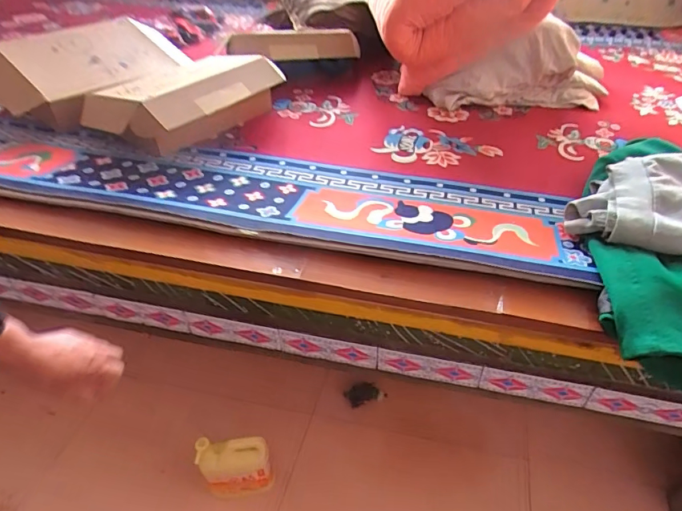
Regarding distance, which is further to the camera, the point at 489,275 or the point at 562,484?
the point at 562,484

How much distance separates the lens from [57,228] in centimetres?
90.8

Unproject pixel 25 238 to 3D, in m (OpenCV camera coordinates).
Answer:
(-0.585, -0.031, 0.920)

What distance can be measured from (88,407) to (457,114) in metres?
1.293

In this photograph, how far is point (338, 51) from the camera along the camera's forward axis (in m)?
1.397

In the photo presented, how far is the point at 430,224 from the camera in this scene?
34.55 inches

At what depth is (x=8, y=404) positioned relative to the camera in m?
1.394

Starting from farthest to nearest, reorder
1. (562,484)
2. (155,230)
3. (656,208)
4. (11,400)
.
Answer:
(11,400), (562,484), (155,230), (656,208)

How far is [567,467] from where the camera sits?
1177mm

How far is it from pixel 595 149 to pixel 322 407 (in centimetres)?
98.0

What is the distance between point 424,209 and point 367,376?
561mm

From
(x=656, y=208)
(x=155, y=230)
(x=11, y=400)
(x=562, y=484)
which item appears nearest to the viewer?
(x=656, y=208)

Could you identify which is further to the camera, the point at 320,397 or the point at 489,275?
the point at 320,397

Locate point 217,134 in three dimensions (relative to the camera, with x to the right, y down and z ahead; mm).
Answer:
(-313, -312, 1219)

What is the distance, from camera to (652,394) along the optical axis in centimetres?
75.9

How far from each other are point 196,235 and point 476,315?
520 mm

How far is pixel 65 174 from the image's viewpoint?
1.026 meters

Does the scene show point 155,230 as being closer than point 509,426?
Yes

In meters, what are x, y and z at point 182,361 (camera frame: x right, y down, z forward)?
(-0.440, 0.299, 1.337)

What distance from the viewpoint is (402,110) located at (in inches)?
51.88

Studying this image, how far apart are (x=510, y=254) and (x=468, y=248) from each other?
7.6cm

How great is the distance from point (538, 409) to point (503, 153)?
0.700m

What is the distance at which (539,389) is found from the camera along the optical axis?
0.818m
